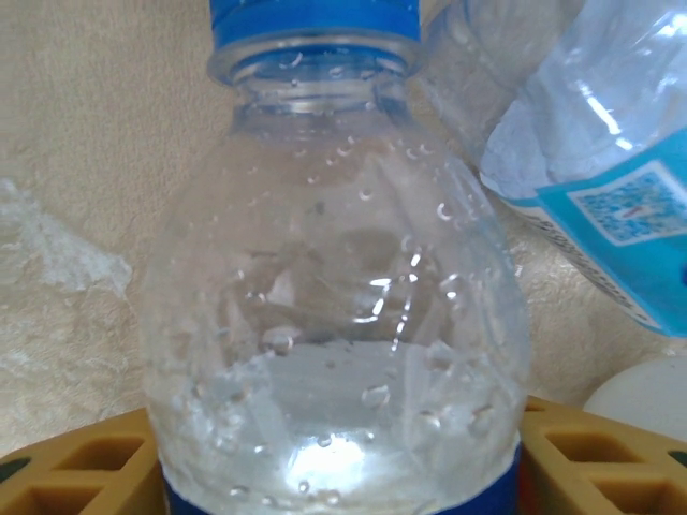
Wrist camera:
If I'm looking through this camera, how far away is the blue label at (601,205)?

5.1 centimetres

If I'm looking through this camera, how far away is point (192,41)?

8.9 centimetres

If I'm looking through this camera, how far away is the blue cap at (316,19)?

5.4 centimetres

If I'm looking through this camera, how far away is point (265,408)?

5.2 centimetres

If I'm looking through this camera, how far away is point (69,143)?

9.2 centimetres

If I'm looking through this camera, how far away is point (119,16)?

8.7 centimetres

